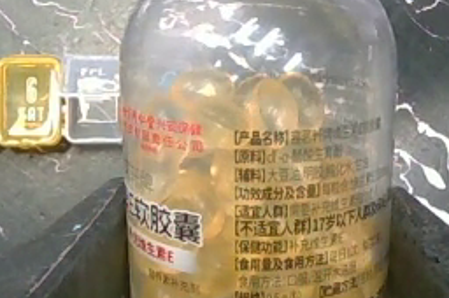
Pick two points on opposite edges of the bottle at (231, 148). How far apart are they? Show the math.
True size ≈ 4.6 cm
Opposite edges: (125, 148), (391, 148)
Apparent size = 391 - 125 = 266 px
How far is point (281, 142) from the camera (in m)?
0.108
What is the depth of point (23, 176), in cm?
32.4
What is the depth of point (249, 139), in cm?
10.7
